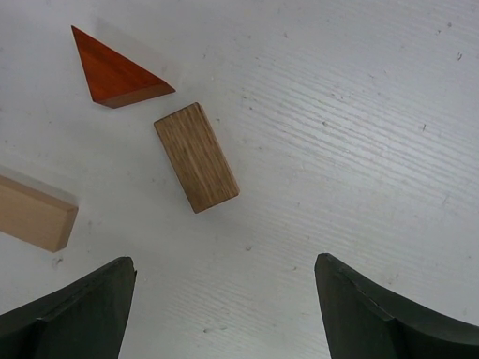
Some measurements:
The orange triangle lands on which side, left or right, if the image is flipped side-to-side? right
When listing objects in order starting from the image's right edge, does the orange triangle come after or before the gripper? after
